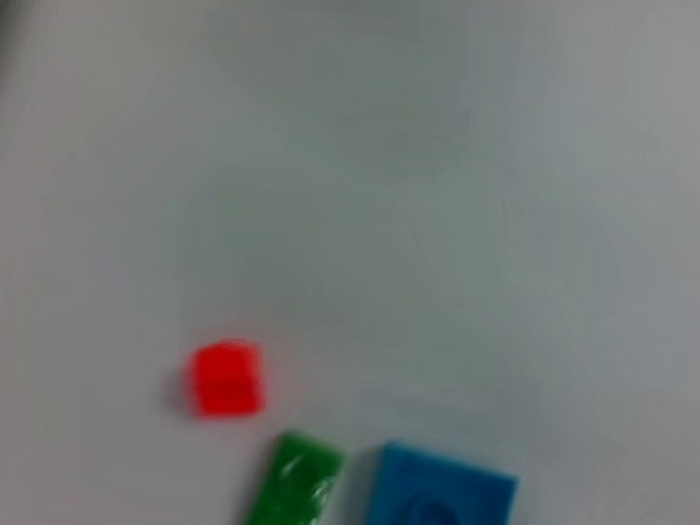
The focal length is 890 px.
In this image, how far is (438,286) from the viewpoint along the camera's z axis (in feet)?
0.76

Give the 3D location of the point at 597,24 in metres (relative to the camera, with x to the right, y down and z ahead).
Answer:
(0.063, -0.061, 0.237)

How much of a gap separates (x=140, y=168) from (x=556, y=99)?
0.358 feet

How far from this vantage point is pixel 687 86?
0.775 feet

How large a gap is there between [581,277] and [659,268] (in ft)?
0.06

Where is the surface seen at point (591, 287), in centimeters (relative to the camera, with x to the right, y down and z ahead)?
(6.1, 0.6, 23.1)

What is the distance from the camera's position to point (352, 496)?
0.738 ft

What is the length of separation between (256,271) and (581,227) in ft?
0.28

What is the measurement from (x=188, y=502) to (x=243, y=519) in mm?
14

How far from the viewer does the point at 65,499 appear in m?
0.22

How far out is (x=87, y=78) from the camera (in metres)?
0.23

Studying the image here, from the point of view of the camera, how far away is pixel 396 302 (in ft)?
0.76

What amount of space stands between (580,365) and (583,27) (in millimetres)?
87

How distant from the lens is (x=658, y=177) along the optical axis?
234 mm

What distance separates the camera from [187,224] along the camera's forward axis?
0.23 m

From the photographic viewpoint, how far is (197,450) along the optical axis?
22.5 centimetres

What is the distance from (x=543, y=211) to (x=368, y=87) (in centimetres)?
5.5

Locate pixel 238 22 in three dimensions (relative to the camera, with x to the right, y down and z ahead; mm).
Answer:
(-29, -63, 236)
